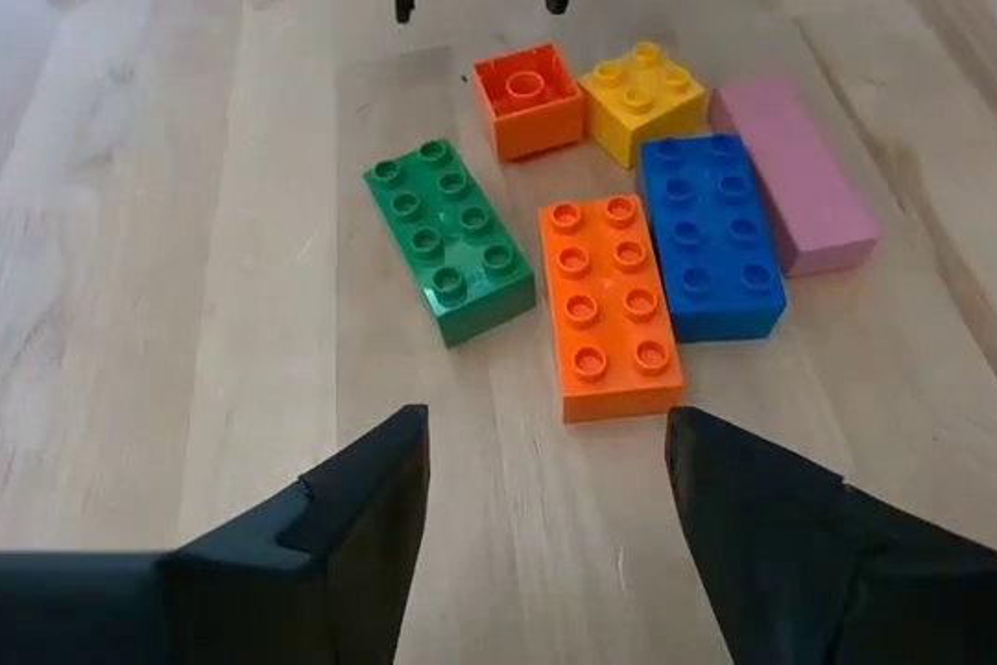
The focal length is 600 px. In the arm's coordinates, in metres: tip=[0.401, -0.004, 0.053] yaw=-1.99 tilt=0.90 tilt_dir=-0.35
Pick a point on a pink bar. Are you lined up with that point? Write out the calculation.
Pink bar: at (824, 224)
Going straight down, the gripper lands at: (552, 524)
Gap right in the image ≈ 0.086 m
Gap up in the image ≈ 0.081 m
Image right, in the arm's axes = (cos(yaw), sin(yaw)) = (cos(-1.99), sin(-1.99)) = (-0.407, -0.913)
Image up, in the arm's axes = (-sin(yaw), cos(yaw)) = (0.913, -0.407)
Move = gap right × image right + gap up × image up = 0.086 × (-0.407, -0.913) + 0.081 × (0.913, -0.407) = (0.039, -0.111) m
New position = tip + move = (0.401, -0.004) + (0.039, -0.111) = (0.440, -0.115) m
Distance to move = √(0.039² + (-0.111)²) = 0.118 m
Lined up (within 0.02 m)? 0.118 ≥ 0.02, so no
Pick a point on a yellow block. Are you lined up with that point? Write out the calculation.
Yellow block: at (647, 98)
Going straight down, the gripper lands at: (552, 524)
Gap right in the image ≈ 0.038 m
Gap up in the image ≈ 0.130 m
Image right, in the arm's axes = (cos(yaw), sin(yaw)) = (cos(-1.99), sin(-1.99)) = (-0.407, -0.913)
Image up, in the arm's axes = (-sin(yaw), cos(yaw)) = (0.913, -0.407)
Move = gap right × image right + gap up × image up = 0.038 × (-0.407, -0.913) + 0.130 × (0.913, -0.407) = (0.103, -0.088) m
New position = tip + move = (0.401, -0.004) + (0.103, -0.088) = (0.504, -0.092) m
Distance to move = √(0.103² + (-0.088)²) = 0.135 m
Lined up (within 0.02 m)? 0.135 ≥ 0.02, so no
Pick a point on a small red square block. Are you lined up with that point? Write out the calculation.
Small red square block: at (528, 91)
Going straight down, the gripper lands at: (552, 524)
Gap right in the image ≈ 0.000 m
Gap up in the image ≈ 0.145 m
Image right, in the arm's axes = (cos(yaw), sin(yaw)) = (cos(-1.99), sin(-1.99)) = (-0.407, -0.913)
Image up, in the arm's axes = (-sin(yaw), cos(yaw)) = (0.913, -0.407)
Move = gap right × image right + gap up × image up = 0.000 × (-0.407, -0.913) + 0.145 × (0.913, -0.407) = (0.132, -0.059) m
New position = tip + move = (0.401, -0.004) + (0.132, -0.059) = (0.533, -0.063) m
Distance to move = √(0.132² + (-0.059)²) = 0.145 m
Lined up (within 0.02 m)? 0.145 ≥ 0.02, so no
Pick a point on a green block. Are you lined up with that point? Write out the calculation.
Green block: at (475, 278)
Going straight down, the gripper lands at: (552, 524)
Gap right in the image ≈ -0.019 m
Gap up in the image ≈ 0.066 m
Image right, in the arm's axes = (cos(yaw), sin(yaw)) = (cos(-1.99), sin(-1.99)) = (-0.407, -0.913)
Image up, in the arm's axes = (-sin(yaw), cos(yaw)) = (0.913, -0.407)
Move = gap right × image right + gap up × image up = -0.019 × (-0.407, -0.913) + 0.066 × (0.913, -0.407) = (0.068, -0.010) m
New position = tip + move = (0.401, -0.004) + (0.068, -0.010) = (0.469, -0.014) m
Distance to move = √(0.068² + (-0.010)²) = 0.069 m
Lined up (within 0.02 m)? 0.069 ≥ 0.02, so no
